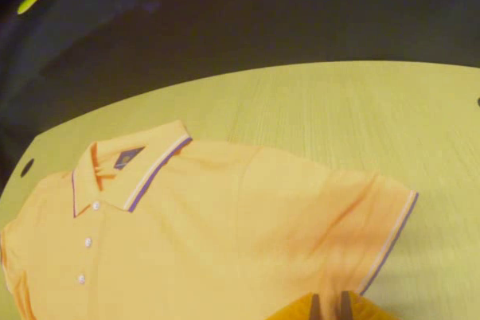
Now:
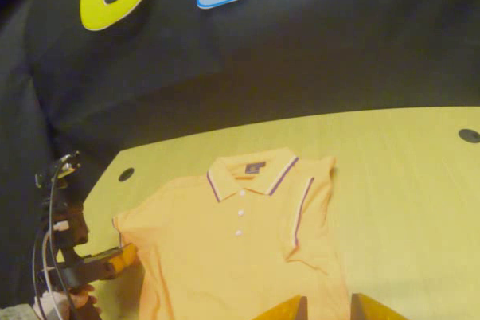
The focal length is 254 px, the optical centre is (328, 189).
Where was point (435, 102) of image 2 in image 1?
[433, 57]
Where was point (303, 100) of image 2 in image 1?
[225, 48]
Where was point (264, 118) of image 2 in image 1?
[173, 79]
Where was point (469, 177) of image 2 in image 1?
out of view
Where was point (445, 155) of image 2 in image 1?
[457, 140]
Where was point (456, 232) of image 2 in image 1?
out of view
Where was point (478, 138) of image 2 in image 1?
out of view
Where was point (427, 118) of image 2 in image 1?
[420, 78]
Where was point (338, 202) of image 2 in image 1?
[227, 241]
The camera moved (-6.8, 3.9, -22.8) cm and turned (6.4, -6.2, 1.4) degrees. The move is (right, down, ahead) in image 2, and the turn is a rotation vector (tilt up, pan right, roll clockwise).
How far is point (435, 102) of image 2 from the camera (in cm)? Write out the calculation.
In image 1: (433, 57)
Lens distortion: too large to triangulate
Estimated depth ~ 58.4 cm
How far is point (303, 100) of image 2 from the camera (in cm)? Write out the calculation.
In image 1: (225, 48)
Lens distortion: too large to triangulate
Estimated depth ~ 57.8 cm
